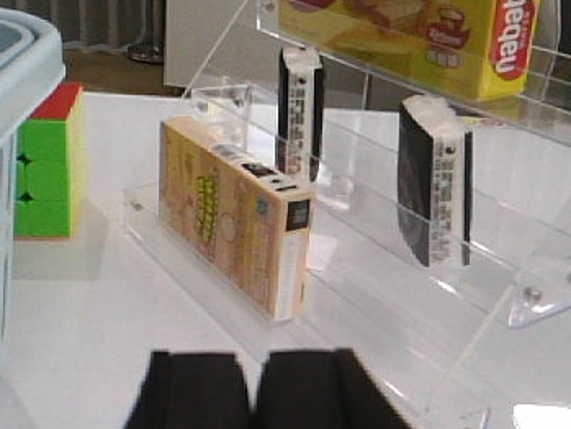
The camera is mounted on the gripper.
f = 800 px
Could you estimate how far point [447, 251] is from the camera, in cm? Roughly is fine.
41 cm
Quick one: depth of the beige carton at [234, 215], in cm? Roughly is fine.
50 cm
distance the coloured cube at [48, 164] and the beige carton at [234, 215]
(in cm) Roughly is fine.
14 cm
Find the depth of the coloured cube at [48, 164]. (in cm) Roughly is fine.
54 cm
